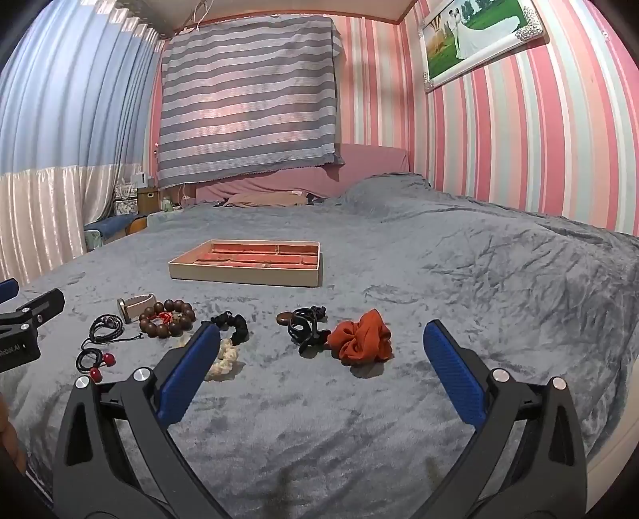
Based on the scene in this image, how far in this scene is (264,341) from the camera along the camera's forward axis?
0.307 metres

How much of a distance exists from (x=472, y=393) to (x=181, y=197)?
2513mm

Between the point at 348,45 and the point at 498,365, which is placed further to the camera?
the point at 348,45

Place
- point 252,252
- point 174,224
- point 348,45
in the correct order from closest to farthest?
1. point 252,252
2. point 174,224
3. point 348,45

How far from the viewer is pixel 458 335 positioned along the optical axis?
0.302 m

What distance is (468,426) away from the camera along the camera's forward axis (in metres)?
0.153

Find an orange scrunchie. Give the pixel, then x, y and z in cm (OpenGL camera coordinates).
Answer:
[362,337], at (4.4, -8.6, -24.2)

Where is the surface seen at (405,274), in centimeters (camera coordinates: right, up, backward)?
(18.7, -4.3, -51.5)

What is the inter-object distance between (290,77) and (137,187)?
1.793 m

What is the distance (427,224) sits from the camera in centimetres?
72.8

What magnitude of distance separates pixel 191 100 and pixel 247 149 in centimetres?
81.2

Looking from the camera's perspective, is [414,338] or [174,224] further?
[174,224]

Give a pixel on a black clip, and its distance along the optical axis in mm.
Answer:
[306, 327], 290 mm

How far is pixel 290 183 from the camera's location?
2.091m

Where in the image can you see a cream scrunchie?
(224, 359)

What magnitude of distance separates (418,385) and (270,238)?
2.370 feet

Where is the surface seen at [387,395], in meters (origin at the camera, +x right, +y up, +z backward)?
(0.068, -0.141, -0.210)

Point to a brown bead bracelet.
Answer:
(168, 317)

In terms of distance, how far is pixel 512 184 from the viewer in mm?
931

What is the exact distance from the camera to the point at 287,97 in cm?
185.6

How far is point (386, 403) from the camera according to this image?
0.656 feet

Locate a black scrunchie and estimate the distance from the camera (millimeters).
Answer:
(235,323), 325 millimeters
